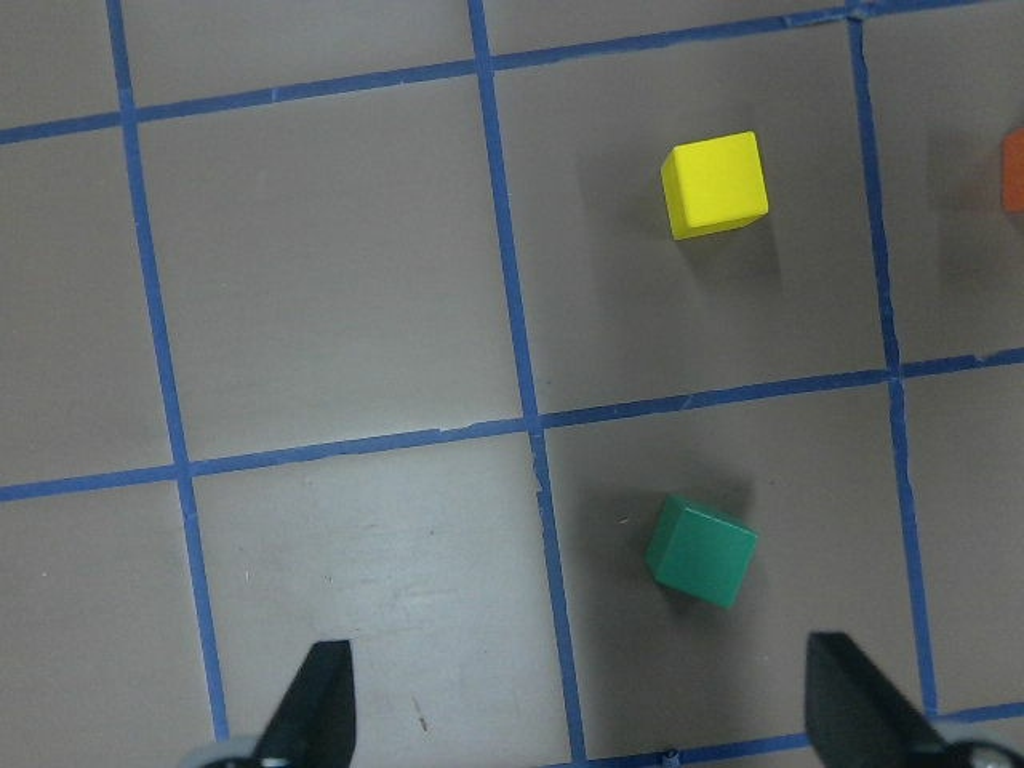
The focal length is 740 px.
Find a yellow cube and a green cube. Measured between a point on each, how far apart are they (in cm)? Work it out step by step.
Yellow cube: pixel (714, 183), depth ~ 43.8 cm
Green cube: pixel (703, 549), depth ~ 44.5 cm
Difference in the image plane ~ 21.8 cm
Depth difference = 44.5 - 43.8 = 0.7 cm
Distance = sqrt(difference in the image plane**2 + depth difference**2) = sqrt(21.8**2 + 0.7**2) = 21.8 cm
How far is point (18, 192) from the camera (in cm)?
49.4
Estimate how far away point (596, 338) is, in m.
0.492
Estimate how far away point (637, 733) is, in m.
0.501
